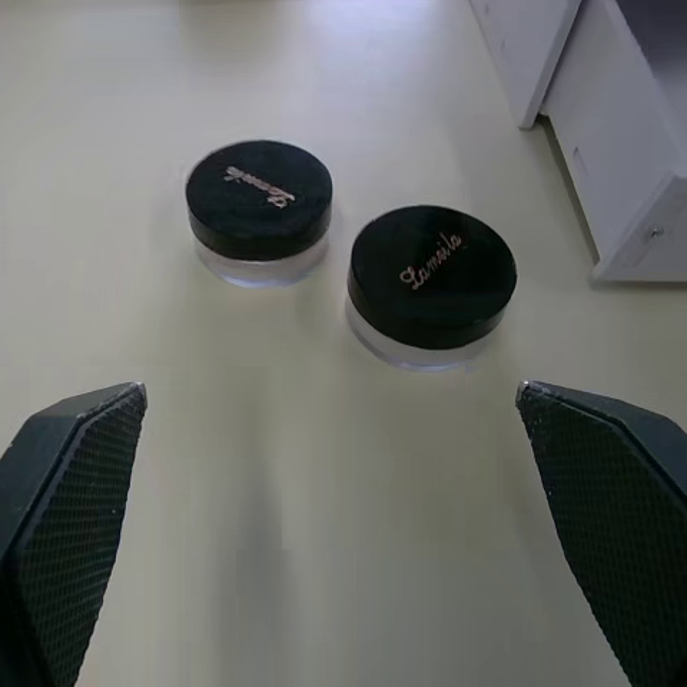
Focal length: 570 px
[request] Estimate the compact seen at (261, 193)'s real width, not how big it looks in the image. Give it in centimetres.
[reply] 4.9
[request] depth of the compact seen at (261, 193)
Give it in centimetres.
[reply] 19.9
